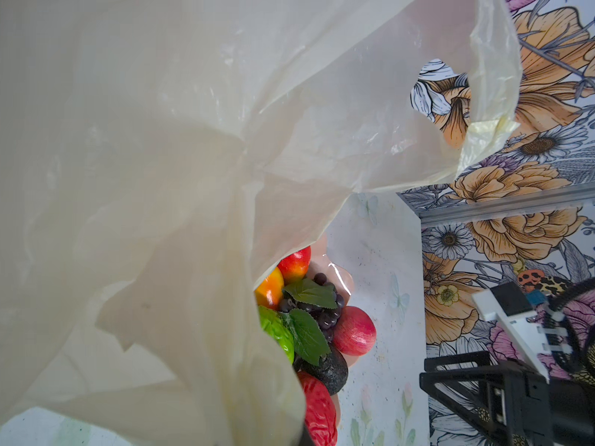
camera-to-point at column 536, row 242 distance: 30.1 inches.
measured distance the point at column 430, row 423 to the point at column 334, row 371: 25.4 inches.
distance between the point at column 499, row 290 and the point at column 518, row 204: 25.0 inches.
